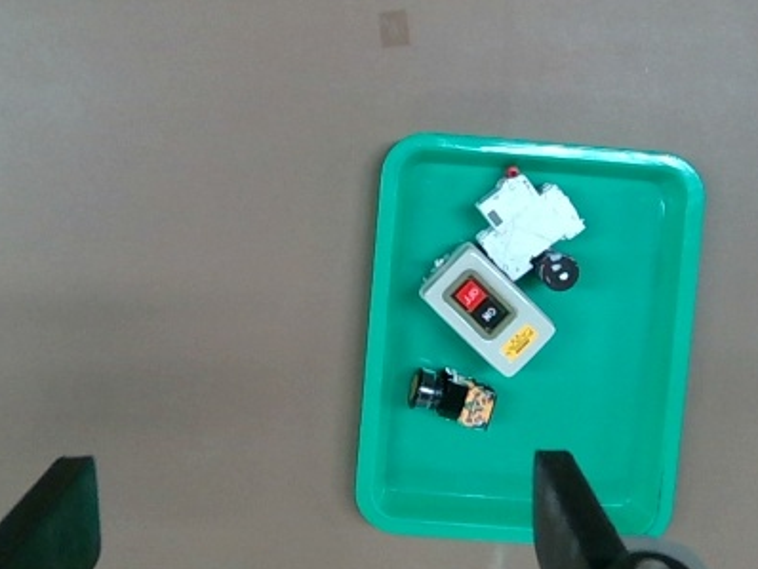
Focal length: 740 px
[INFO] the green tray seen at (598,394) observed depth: 24.7 in
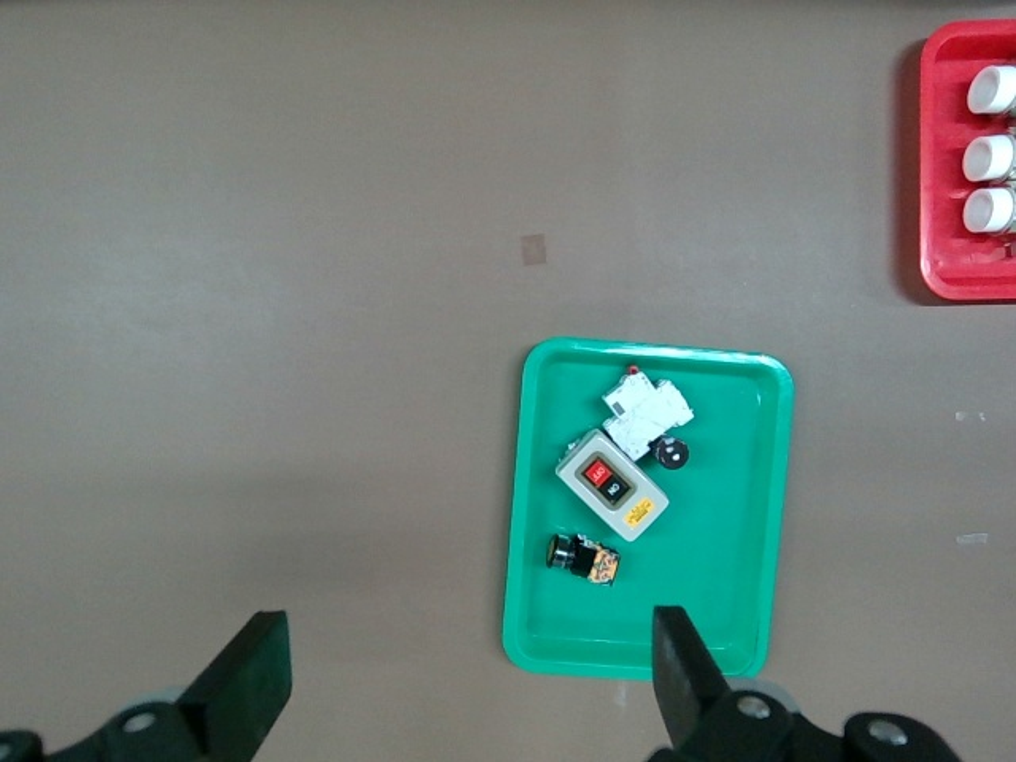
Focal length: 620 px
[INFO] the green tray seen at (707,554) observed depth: 24.6 in
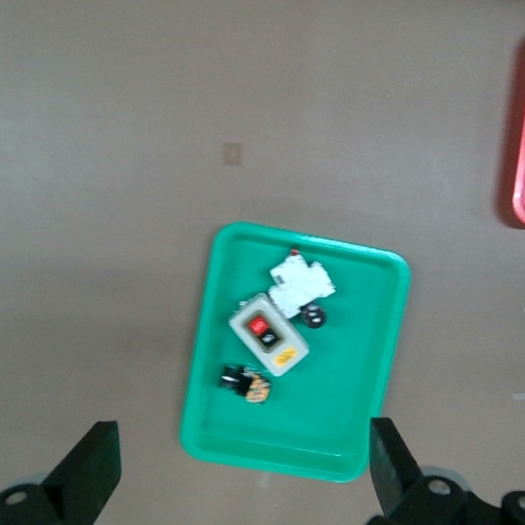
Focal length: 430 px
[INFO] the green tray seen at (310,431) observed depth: 23.9 in
